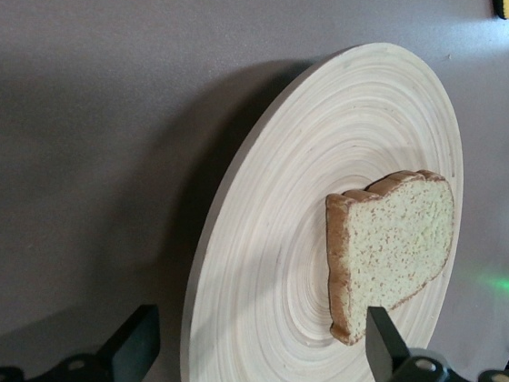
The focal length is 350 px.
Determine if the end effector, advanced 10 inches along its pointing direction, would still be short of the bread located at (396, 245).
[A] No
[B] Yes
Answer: A
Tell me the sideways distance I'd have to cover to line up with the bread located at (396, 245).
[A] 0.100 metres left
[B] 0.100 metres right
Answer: B
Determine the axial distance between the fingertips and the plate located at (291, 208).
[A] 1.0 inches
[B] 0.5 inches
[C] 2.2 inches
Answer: C
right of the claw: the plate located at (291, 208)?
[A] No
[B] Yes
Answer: B
